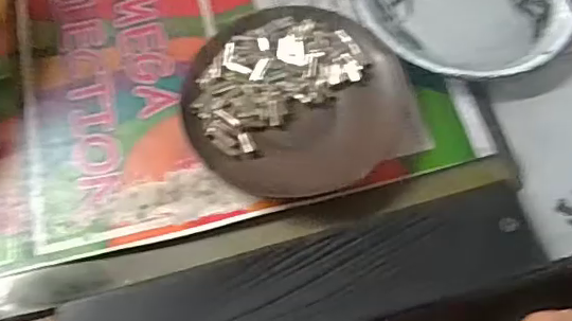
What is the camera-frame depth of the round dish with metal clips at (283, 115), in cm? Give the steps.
Opposite edges: (179, 106), (414, 106)
Actual size across the view ≈ 12.6 cm
Size in the image = 414 - 179 = 235 px
Focal length ≈ 600 px
Distance = focal length × actual size / size in the image = 600 × 12.6 / 235 = 32.2 cm
